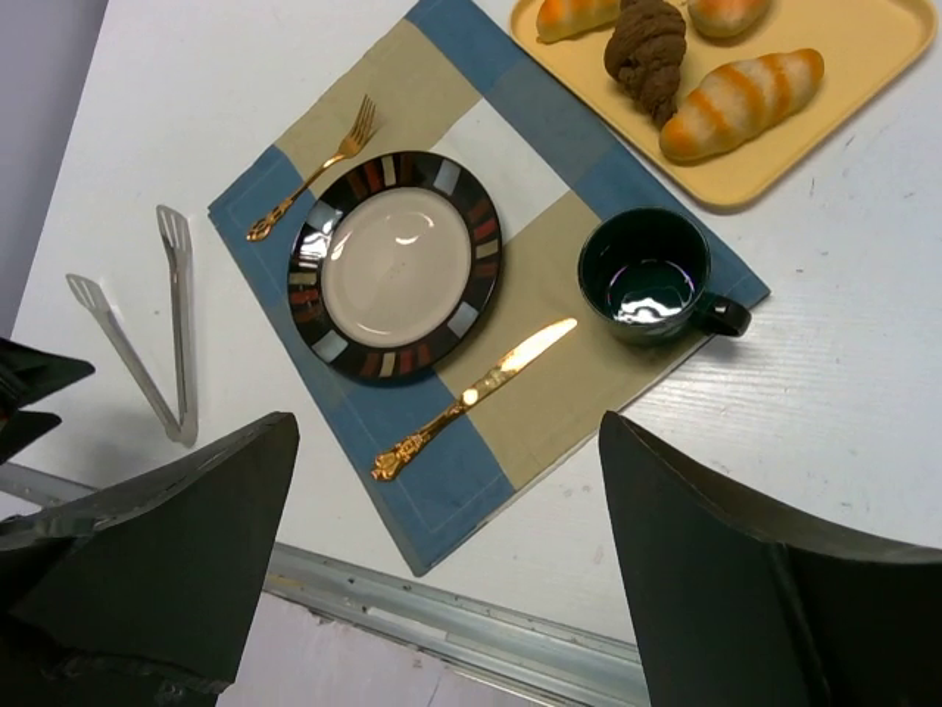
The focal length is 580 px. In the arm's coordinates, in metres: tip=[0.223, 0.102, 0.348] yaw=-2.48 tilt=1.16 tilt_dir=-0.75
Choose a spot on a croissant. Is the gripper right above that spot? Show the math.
Croissant: pixel (645, 50)
Where the gripper would land: (614, 479)
Gap right in the image ≈ 0.051 m
Gap up in the image ≈ 0.331 m
Image right, in the arm's axes = (cos(yaw), sin(yaw)) = (cos(-2.48), sin(-2.48)) = (-0.789, -0.614)
Image up, in the arm's axes = (-sin(yaw), cos(yaw)) = (0.614, -0.789)
Move = gap right × image right + gap up × image up = 0.051 × (-0.789, -0.614) + 0.331 × (0.614, -0.789) = (0.163, -0.292) m
Goal = tip + move = (0.223, 0.102) + (0.163, -0.292) = (0.386, -0.190) m
Length of the move = √(0.163² + (-0.292)²) = 0.334 m
Lined up (within 0.02 m)? 0.334 ≥ 0.02, so no
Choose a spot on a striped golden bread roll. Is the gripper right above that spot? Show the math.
Striped golden bread roll: pixel (746, 96)
Where the gripper would land: (614, 479)
Gap right in the image ≈ 0.121 m
Gap up in the image ≈ 0.286 m
Image right, in the arm's axes = (cos(yaw), sin(yaw)) = (cos(-2.48), sin(-2.48)) = (-0.789, -0.614)
Image up, in the arm's axes = (-sin(yaw), cos(yaw)) = (0.614, -0.789)
Move = gap right × image right + gap up × image up = 0.121 × (-0.789, -0.614) + 0.286 × (0.614, -0.789) = (0.080, -0.300) m
Goal = tip + move = (0.223, 0.102) + (0.080, -0.300) = (0.303, -0.198) m
Length of the move = √(0.080² + (-0.300)²) = 0.310 m
Lined up (within 0.02 m)? 0.310 ≥ 0.02, so no
